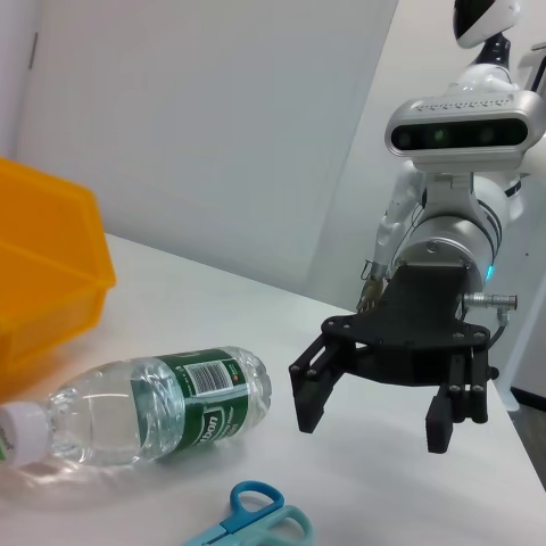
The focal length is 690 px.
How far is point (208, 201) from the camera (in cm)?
84.7
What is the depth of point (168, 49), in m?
0.808
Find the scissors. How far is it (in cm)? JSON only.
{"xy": [253, 518], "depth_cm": 38.1}
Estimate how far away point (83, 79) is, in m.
0.831
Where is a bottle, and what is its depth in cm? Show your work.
Location: (139, 407)
Endpoints: (121, 361), (138, 463)
Span in pixels = sqrt((138 - 121)**2 + (463 - 361)**2) = 103 px
Physical span ~ 5.8 cm
Depth = focal length * physical span / span in pixels = 690 * 5.8 / 103 = 38.9 cm
